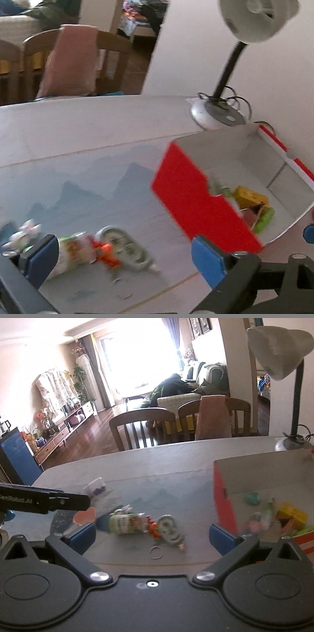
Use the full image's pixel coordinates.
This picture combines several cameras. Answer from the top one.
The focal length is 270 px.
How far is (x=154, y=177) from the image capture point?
43.5cm

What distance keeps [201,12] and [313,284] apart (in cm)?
104.5

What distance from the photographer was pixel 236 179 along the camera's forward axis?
54.8 centimetres

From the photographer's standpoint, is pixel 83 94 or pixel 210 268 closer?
pixel 210 268

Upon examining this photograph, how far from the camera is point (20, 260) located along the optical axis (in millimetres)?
93

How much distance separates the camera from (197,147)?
0.454 m

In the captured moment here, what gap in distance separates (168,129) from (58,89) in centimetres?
56.9

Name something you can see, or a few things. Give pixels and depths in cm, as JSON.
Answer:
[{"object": "desk lamp", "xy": [253, 15], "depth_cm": 43.9}, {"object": "red box", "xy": [200, 203], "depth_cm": 36.7}]

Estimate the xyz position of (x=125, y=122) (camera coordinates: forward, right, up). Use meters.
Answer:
(0.574, -0.068, 0.074)

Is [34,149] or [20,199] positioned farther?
[34,149]

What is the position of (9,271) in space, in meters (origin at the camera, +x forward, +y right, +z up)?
(0.077, -0.051, -0.040)

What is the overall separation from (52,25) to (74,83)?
2.775 feet

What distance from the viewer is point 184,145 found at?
42.0 cm

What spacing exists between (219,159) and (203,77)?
21.53 inches

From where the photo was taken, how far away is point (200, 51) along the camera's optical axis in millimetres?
978

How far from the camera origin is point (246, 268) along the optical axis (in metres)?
0.088

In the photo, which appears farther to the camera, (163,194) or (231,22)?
(231,22)

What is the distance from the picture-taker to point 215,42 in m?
0.910
